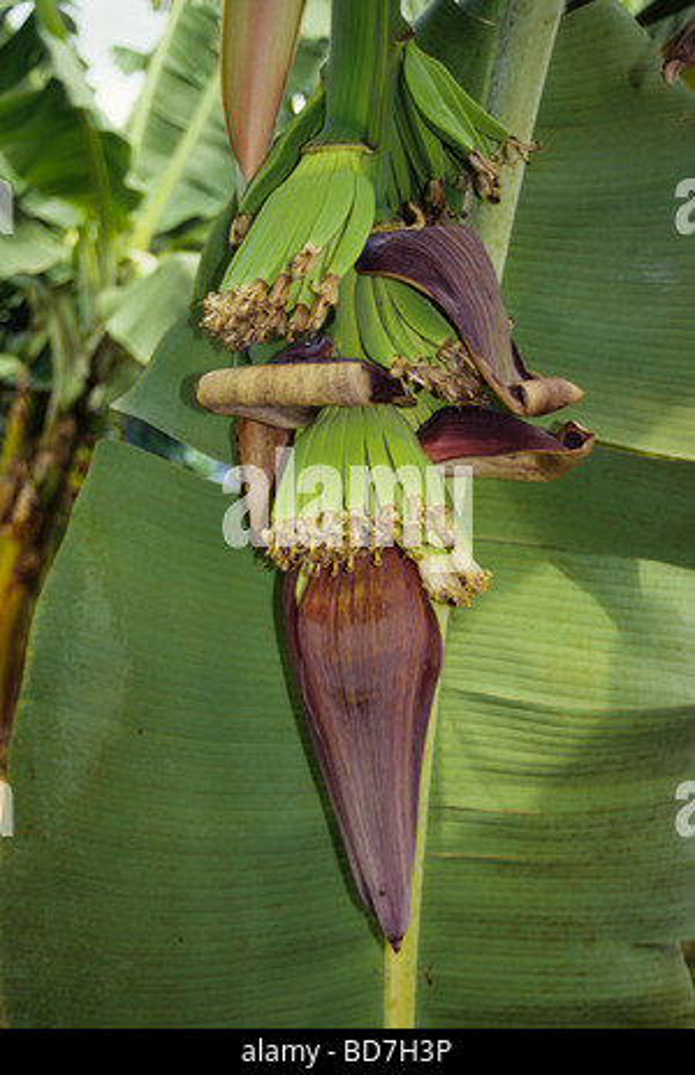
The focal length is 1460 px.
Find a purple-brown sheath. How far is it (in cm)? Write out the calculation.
Location: (369, 712)
Opposite edges: (360, 559), (397, 948)
Size in pixels = sqrt((397 - 360)^2 + (948 - 559)^2) = 391 px
Actual size: about 23.0 cm
Depth = focal length * actual size / size in pixels = 1460 * 23.0 / 391 = 85.9 cm
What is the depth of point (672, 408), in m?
1.211
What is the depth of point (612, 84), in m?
1.248
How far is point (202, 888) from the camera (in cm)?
121.9
